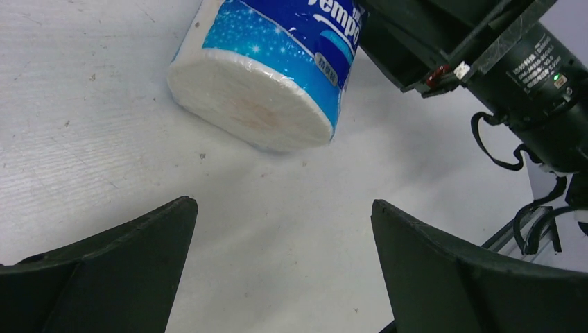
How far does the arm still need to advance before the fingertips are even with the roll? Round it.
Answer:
5 cm
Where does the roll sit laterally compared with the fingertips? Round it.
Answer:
1 cm left
